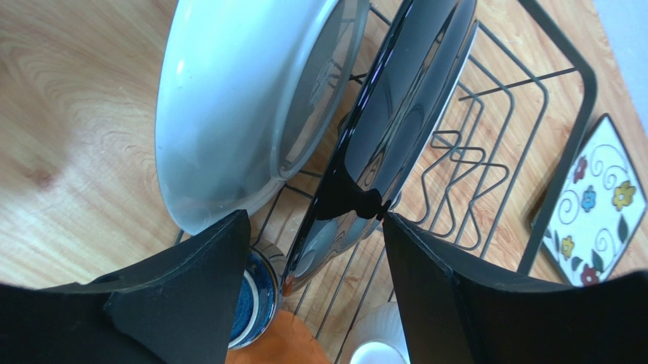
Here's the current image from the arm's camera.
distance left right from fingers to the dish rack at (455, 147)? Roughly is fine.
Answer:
15 cm to the right.
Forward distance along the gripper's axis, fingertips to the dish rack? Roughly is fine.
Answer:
18 cm.
